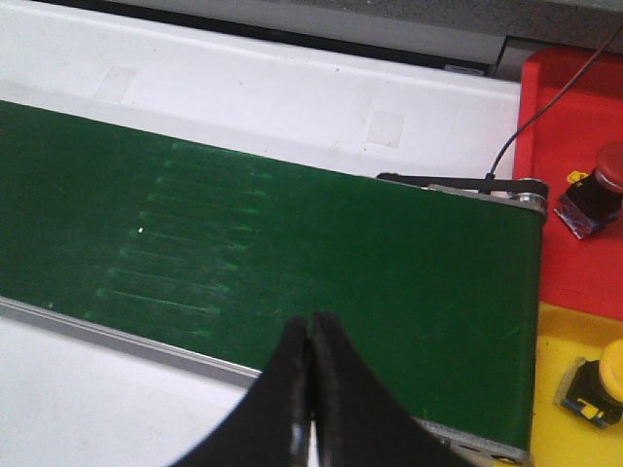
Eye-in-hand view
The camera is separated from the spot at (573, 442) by 313 mm.
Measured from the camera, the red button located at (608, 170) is 327 mm away.
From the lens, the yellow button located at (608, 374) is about 263 mm away.
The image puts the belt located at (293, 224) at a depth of 322 mm.
